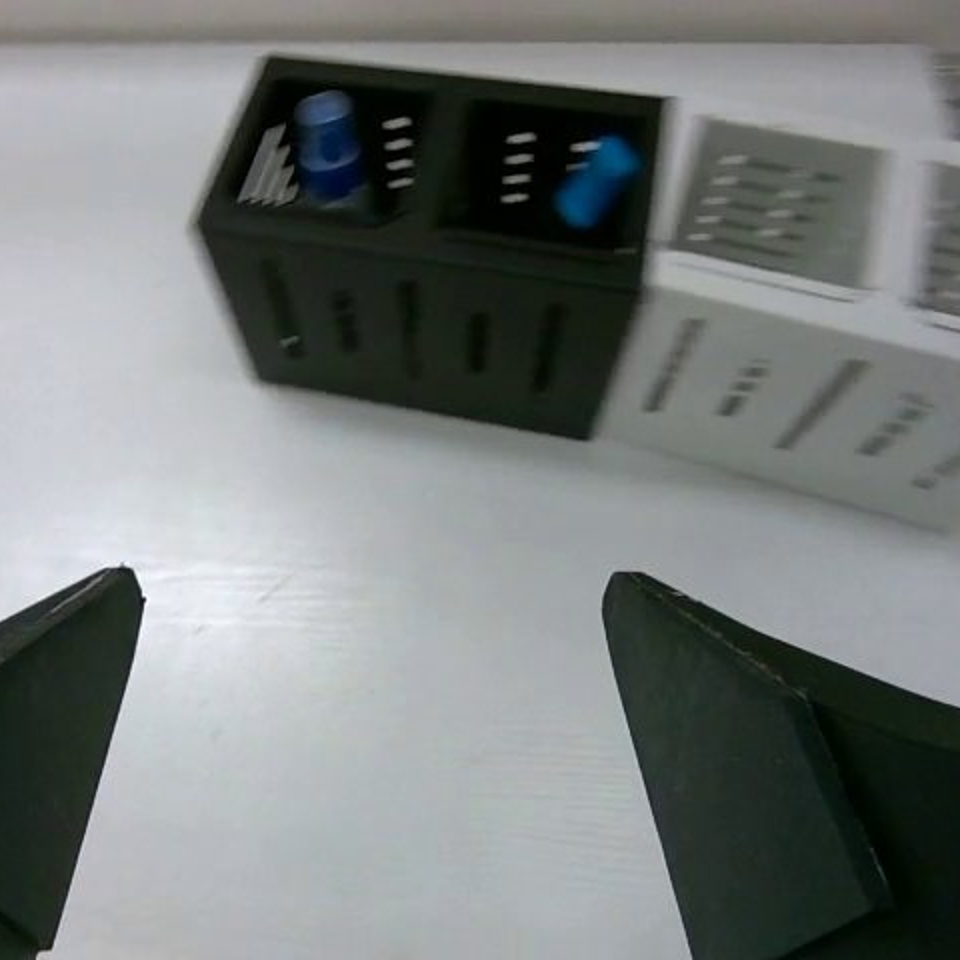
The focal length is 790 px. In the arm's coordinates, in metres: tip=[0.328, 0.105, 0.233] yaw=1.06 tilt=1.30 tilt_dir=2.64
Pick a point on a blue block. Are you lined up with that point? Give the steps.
Blue block: pixel (599, 181)
Where the gripper would land, going straight down: (407, 743)
Error right in the image ≈ 0.092 m
Error up in the image ≈ 0.218 m
Image right, in the arm's axes = (cos(yaw), sin(yaw)) = (cos(1.06), sin(1.06)) = (0.489, 0.872)
Image up, in the arm's axes = (-sin(yaw), cos(yaw)) = (-0.872, 0.489)
Move = error right × image right + error up × image up = 0.092 × (0.489, 0.872) + 0.218 × (-0.872, 0.489) = (-0.145, 0.187) m
Target = tip + move = (0.328, 0.105) + (-0.145, 0.187) = (0.183, 0.292) m
Length of the move = √((-0.145)² + 0.187²) = 0.237 m
Lined up (within 0.02 m)? 0.237 ≥ 0.02, so no
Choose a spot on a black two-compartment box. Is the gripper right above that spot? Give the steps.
Black two-compartment box: pixel (425, 341)
Where the gripper would land, going straight down: (407, 743)
Error right in the image ≈ 0.014 m
Error up in the image ≈ 0.169 m
Image right, in the arm's axes = (cos(yaw), sin(yaw)) = (cos(1.06), sin(1.06)) = (0.489, 0.872)
Image up, in the arm's axes = (-sin(yaw), cos(yaw)) = (-0.872, 0.489)
Move = error right × image right + error up × image up = 0.014 × (0.489, 0.872) + 0.169 × (-0.872, 0.489) = (-0.141, 0.095) m
Target = tip + move = (0.328, 0.105) + (-0.141, 0.095) = (0.187, 0.200) m
Length of the move = √((-0.141)² + 0.095²) = 0.170 m
Lined up (within 0.02 m)? 0.170 ≥ 0.02, so no
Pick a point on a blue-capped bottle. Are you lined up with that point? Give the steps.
Blue-capped bottle: pixel (325, 145)
Where the gripper would land, going straight down: (407, 743)
Error right in the image ≈ -0.025 m
Error up in the image ≈ 0.218 m
Image right, in the arm's axes = (cos(yaw), sin(yaw)) = (cos(1.06), sin(1.06)) = (0.489, 0.872)
Image up, in the arm's axes = (-sin(yaw), cos(yaw)) = (-0.872, 0.489)
Move = error right × image right + error up × image up = -0.025 × (0.489, 0.872) + 0.218 × (-0.872, 0.489) = (-0.202, 0.085) m
Target = tip + move = (0.328, 0.105) + (-0.202, 0.085) = (0.126, 0.190) m
Length of the move = √((-0.202)² + 0.085²) = 0.219 m
Lined up (within 0.02 m)? 0.219 ≥ 0.02, so no
